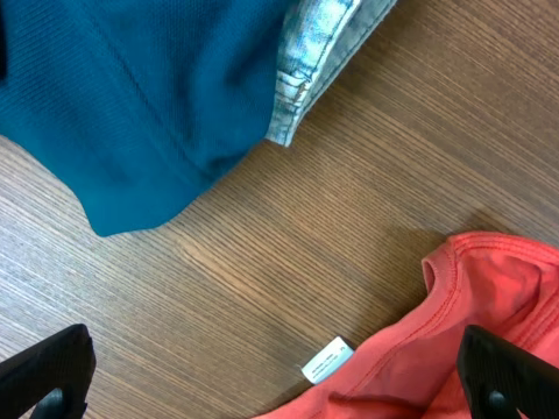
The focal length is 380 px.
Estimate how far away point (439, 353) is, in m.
0.230
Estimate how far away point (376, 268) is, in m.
0.227
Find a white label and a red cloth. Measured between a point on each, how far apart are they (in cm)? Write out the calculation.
White label: pixel (333, 355), depth ≈ 23.6 cm
Red cloth: pixel (504, 283), depth ≈ 21.9 cm
Offset across the image ≈ 10.9 cm
Depth offset = 23.6 - 21.9 = 1.7 cm
Total distance = √(offset across the image² + depth offset²) = √(10.9² + 1.7²) = 11.0 cm
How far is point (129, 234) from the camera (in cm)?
22.4
